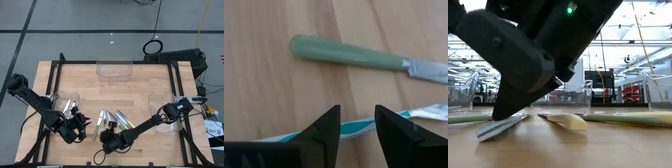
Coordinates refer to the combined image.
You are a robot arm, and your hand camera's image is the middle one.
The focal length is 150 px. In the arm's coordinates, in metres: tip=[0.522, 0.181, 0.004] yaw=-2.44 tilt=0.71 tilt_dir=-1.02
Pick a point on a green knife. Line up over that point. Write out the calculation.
Green knife: at (346, 53)
Where the gripper would land: (356, 110)
Offset right in the picture ≈ -0.010 m
Offset up in the picture ≈ 0.039 m
Picture right, in the arm's axes = (cos(yaw), sin(yaw)) = (cos(-2.44), sin(-2.44)) = (-0.764, -0.645)
Picture up, in the arm's axes = (-sin(yaw), cos(yaw)) = (0.645, -0.764)
Move = offset right × picture right + offset up × picture up = -0.010 × (-0.764, -0.645) + 0.039 × (0.645, -0.764) = (0.033, -0.023) m
New position = tip + move = (0.522, 0.181) + (0.033, -0.023) = (0.555, 0.158) m
Distance to move = √(0.033² + (-0.023)²) = 0.040 m
Already lined up (within 0.02 m)? 0.040 ≥ 0.02, so no
